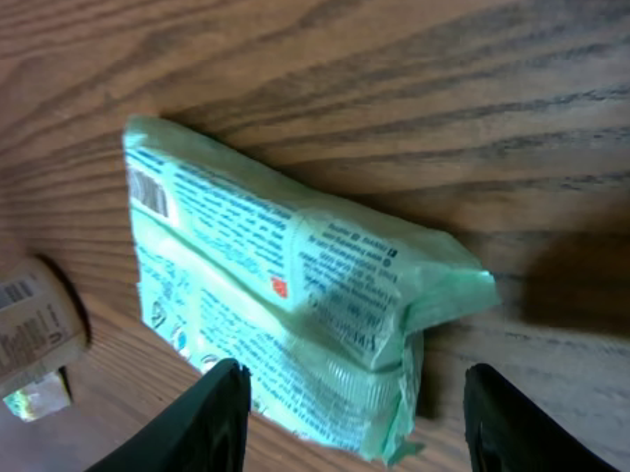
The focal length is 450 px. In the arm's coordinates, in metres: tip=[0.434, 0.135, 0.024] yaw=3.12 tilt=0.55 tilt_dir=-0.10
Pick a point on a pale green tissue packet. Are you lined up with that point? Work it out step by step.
Pale green tissue packet: pixel (297, 283)
Where the gripper would land: (369, 381)
Offset right in the picture ≈ -0.021 m
Offset up in the picture ≈ 0.017 m
Picture right, in the arm's axes = (cos(yaw), sin(yaw)) = (cos(3.12), sin(3.12)) = (-1.000, 0.022)
Picture up, in the arm's axes = (-sin(yaw), cos(yaw)) = (-0.022, -1.000)
Move = offset right × picture right + offset up × picture up = -0.021 × (-1.000, 0.022) + 0.017 × (-0.022, -1.000) = (0.021, -0.017) m
Target = tip + move = (0.434, 0.135) + (0.021, -0.017) = (0.455, 0.118) m
Distance to move = √(0.021² + (-0.017)²) = 0.027 m
Lined up (within 0.02 m)? 0.027 ≥ 0.02, so no
